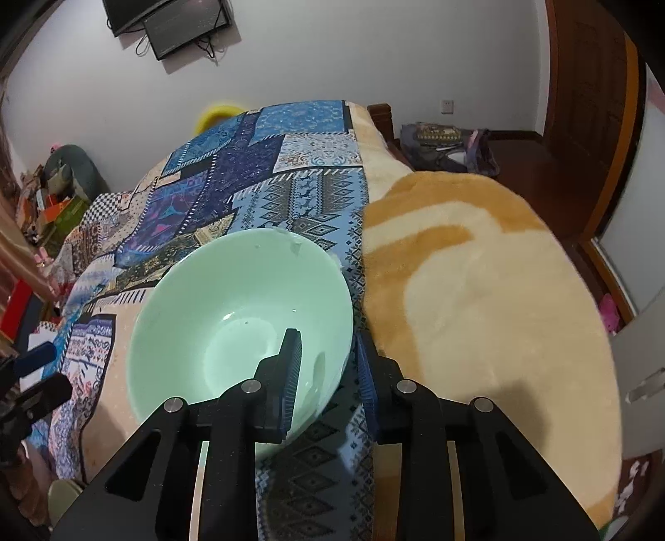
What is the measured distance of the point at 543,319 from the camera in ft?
0.329

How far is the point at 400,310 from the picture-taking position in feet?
0.473

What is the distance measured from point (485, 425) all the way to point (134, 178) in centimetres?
183.9

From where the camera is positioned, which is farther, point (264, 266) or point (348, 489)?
point (264, 266)

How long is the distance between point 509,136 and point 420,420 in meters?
2.092

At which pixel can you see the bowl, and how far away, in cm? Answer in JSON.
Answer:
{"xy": [233, 316], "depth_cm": 18.6}

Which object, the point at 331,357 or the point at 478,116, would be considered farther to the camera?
the point at 478,116

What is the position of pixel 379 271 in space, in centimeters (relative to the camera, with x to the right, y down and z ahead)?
(3.4, -0.4, 16.1)

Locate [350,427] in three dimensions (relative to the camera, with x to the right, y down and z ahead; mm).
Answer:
(13, 79, 119)

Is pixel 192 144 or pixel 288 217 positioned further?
pixel 192 144

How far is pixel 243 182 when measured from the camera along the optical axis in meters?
0.366

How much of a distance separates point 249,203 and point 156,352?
239 mm

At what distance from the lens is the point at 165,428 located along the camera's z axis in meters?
0.054

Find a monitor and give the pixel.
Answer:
(179, 29)

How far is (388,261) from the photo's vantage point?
15.9cm

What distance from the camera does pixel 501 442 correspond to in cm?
4.9

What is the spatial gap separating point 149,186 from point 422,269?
0.733 m

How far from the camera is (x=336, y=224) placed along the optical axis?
0.188 meters

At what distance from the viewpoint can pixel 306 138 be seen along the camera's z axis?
15.79 inches
